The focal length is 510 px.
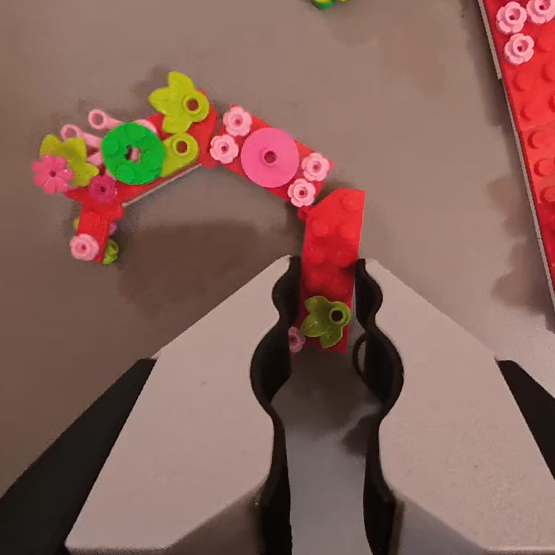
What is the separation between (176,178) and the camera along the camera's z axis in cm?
16.1

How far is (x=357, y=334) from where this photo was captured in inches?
6.25

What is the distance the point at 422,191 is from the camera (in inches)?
5.96

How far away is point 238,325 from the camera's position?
10.6 cm

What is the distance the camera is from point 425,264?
0.154 meters

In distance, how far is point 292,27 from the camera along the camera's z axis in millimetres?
151

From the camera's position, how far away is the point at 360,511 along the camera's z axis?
0.545ft

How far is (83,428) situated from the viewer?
8.4 centimetres

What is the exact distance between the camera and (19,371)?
0.176 m
